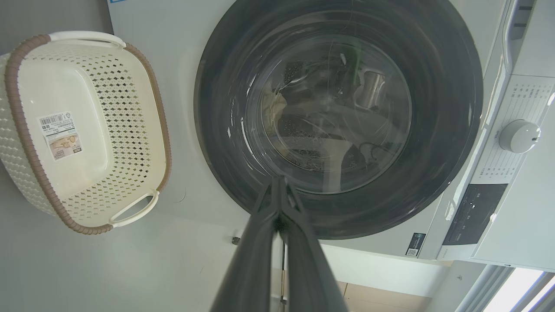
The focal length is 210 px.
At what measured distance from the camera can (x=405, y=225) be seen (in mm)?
427

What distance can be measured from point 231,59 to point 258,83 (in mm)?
70

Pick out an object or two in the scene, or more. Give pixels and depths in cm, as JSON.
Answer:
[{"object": "basket", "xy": [122, 108], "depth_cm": 44.6}, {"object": "door", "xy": [433, 152], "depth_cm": 35.8}]

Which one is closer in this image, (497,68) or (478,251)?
(497,68)

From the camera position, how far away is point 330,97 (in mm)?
402

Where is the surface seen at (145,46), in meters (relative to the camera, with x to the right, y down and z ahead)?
(-0.276, -0.219, 0.432)

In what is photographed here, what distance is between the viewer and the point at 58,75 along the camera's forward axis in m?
0.367

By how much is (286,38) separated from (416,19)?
0.201 m

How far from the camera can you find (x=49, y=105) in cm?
35.6

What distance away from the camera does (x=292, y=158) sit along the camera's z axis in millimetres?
466

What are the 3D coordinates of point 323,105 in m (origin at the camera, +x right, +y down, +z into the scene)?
(0.090, -0.088, 0.411)

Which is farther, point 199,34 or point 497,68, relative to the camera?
point 199,34

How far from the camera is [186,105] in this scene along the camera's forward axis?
0.457 m

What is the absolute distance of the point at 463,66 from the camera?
29.9 cm

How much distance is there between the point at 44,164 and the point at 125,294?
417mm

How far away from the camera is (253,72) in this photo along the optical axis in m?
0.406

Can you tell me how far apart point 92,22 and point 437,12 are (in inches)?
25.07
